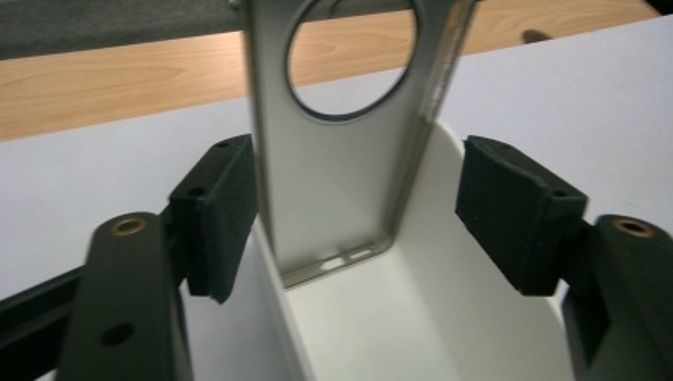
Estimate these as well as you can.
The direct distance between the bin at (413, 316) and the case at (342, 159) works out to 11.1 centimeters.
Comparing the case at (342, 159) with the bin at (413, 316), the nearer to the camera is the case.
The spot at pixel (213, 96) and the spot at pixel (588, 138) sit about 33.9 centimeters from each other.
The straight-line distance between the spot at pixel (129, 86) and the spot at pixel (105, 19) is 119.8 centimeters.
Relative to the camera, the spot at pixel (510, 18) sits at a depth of 42.1 centimeters.
